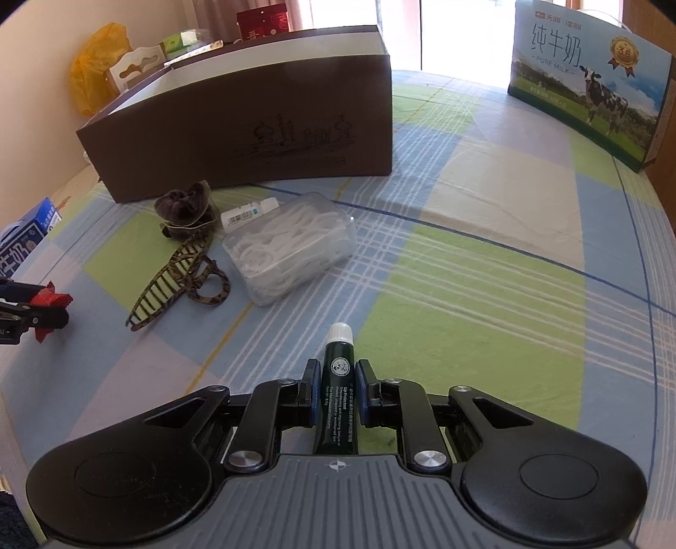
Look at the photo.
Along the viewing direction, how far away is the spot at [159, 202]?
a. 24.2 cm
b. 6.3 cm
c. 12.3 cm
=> a
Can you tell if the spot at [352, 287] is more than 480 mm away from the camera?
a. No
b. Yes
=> a
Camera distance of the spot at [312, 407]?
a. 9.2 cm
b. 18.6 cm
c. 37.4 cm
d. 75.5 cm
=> a
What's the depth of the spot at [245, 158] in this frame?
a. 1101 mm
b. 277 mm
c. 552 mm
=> b
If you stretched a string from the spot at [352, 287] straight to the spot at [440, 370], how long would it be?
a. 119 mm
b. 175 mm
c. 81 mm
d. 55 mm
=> c
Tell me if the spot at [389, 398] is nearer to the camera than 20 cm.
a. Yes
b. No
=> a
